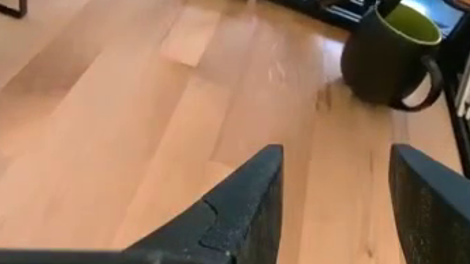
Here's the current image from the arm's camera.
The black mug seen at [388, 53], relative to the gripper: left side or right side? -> right
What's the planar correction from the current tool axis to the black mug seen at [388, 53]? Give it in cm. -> 9.4 to the right, then 8.1 down
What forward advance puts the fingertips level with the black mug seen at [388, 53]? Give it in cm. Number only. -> 37.9
